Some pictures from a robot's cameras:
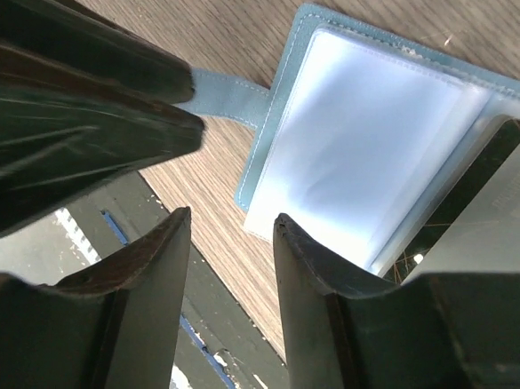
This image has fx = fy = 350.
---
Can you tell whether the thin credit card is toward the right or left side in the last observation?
Right

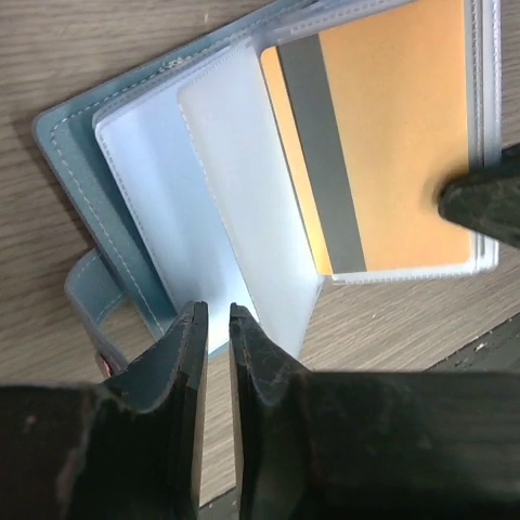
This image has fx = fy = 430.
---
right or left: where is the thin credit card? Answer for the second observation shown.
Right

